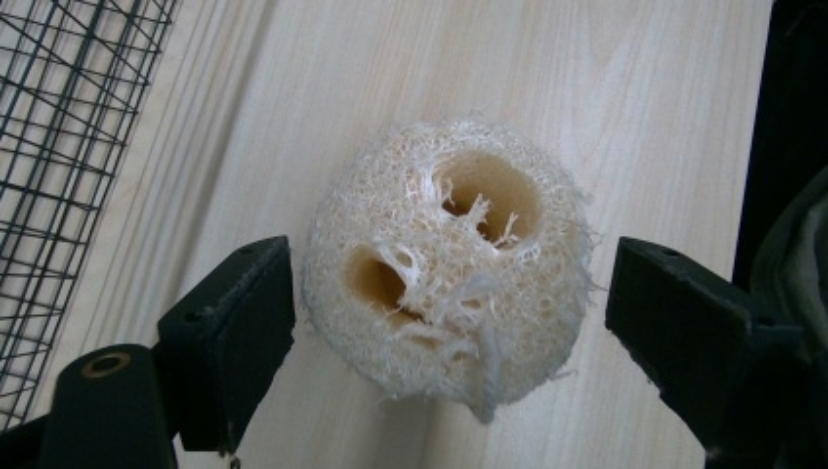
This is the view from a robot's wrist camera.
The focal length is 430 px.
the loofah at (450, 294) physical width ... 5.8cm
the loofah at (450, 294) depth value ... 8.3cm
